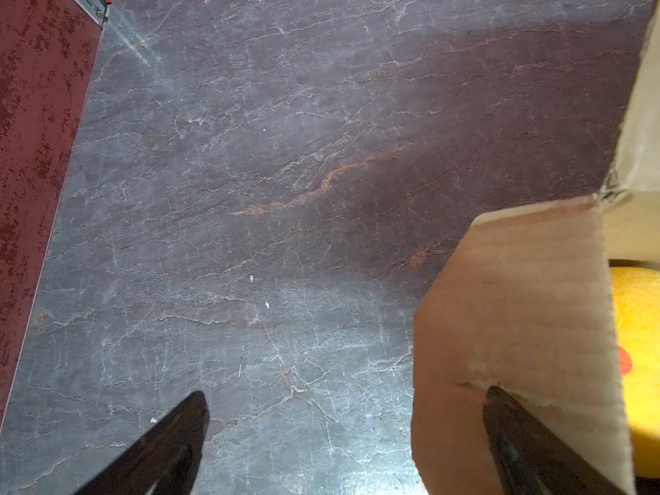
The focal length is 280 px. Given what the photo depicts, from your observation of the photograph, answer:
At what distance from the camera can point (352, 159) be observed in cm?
28.0

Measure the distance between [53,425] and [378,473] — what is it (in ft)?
0.990

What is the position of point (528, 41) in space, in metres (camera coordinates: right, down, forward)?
(0.204, -0.198, 0.273)

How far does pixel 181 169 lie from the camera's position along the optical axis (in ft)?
1.026

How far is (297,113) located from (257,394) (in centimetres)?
26.2

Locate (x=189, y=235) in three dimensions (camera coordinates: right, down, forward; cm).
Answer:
(-14.3, -1.2, 29.4)

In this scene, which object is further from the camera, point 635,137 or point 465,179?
point 465,179

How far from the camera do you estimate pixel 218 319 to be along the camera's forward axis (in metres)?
0.269

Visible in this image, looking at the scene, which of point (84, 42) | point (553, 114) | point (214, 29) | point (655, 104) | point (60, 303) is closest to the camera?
point (655, 104)

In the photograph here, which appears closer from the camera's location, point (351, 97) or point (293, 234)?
point (293, 234)

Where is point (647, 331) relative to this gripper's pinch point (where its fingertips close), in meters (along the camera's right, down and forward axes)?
(0.153, -0.012, 0.035)

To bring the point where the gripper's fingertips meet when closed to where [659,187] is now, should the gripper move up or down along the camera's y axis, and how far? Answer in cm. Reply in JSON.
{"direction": "up", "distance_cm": 6.7}

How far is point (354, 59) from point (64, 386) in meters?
0.424

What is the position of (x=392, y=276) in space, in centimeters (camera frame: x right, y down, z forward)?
(5.6, 2.5, 24.9)

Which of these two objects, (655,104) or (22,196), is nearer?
(655,104)

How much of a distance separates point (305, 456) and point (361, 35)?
39.5cm

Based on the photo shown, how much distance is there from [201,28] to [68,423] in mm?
422

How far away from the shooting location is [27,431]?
0.280 m

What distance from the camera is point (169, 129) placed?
0.327 metres

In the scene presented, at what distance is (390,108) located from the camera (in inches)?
11.20

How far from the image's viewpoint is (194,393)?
0.312ft

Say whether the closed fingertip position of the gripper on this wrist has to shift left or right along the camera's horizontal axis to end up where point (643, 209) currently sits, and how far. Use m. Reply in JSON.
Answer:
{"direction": "right", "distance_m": 0.102}

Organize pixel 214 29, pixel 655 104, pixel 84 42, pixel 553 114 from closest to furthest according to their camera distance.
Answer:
pixel 655 104
pixel 553 114
pixel 214 29
pixel 84 42

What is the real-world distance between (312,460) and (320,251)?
0.163m

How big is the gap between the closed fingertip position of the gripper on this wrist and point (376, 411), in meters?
0.158

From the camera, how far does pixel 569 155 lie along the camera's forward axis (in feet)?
0.796

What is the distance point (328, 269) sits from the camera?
261mm
